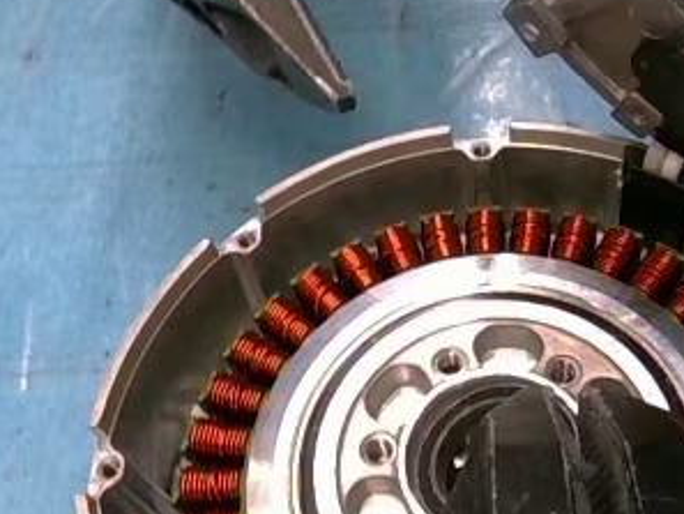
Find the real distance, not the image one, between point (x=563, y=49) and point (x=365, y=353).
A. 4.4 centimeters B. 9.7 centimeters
A. 4.4 centimeters
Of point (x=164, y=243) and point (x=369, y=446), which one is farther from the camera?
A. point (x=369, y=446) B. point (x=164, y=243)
B. point (x=164, y=243)
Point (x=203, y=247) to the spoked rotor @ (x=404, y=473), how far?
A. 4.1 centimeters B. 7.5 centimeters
A. 4.1 centimeters
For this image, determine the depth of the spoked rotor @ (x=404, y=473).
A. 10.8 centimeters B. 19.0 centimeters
A. 10.8 centimeters
